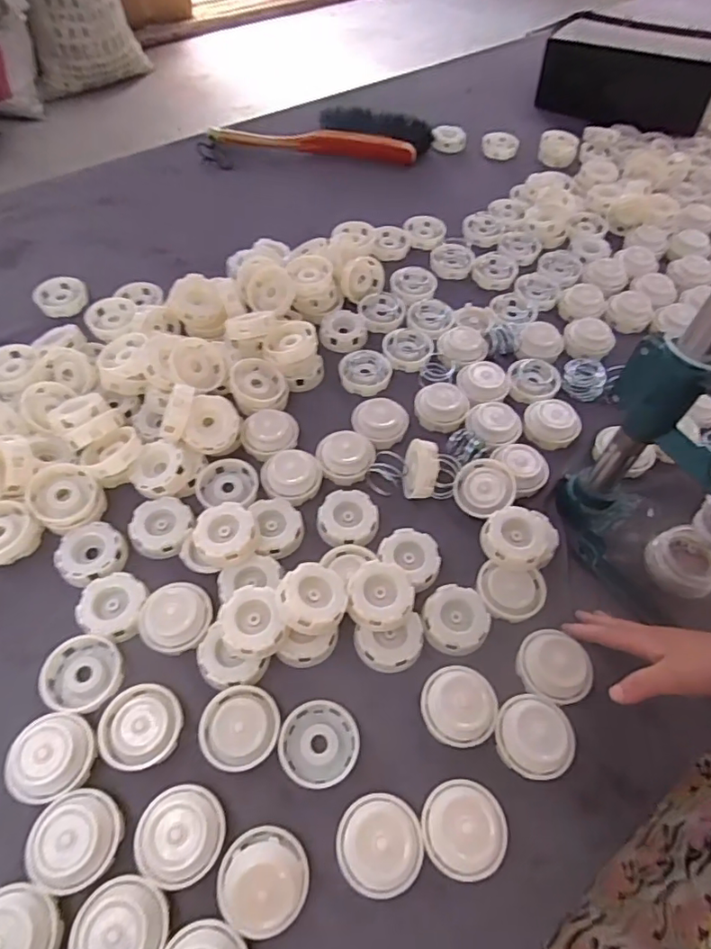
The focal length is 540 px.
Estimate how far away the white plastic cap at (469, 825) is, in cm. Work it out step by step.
Endpoints: (464, 779), (464, 882)
Actual size ≈ 8.1 cm
Size in the image = 882 - 779 = 103 px
Depth = focal length · actual size / size in the image = 540 · 8.1 / 103 = 42.5 cm
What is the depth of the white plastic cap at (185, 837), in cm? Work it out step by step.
Endpoints: (179, 785), (179, 891)
Actual size ≈ 8.4 cm
Size in the image = 891 - 785 = 106 px
Depth = focal length · actual size / size in the image = 540 · 8.4 / 106 = 42.8 cm
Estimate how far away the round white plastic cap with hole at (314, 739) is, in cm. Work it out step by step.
Endpoints: (318, 700), (318, 790)
Actual size ≈ 7.9 cm
Size in the image = 790 - 700 = 90 px
Depth = focal length · actual size / size in the image = 540 · 7.9 / 90 = 47.4 cm
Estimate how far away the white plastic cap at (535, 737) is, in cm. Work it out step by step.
Endpoints: (533, 694), (533, 781)
Actual size ≈ 7.4 cm
Size in the image = 781 - 694 = 87 px
Depth = focal length · actual size / size in the image = 540 · 7.4 / 87 = 45.9 cm
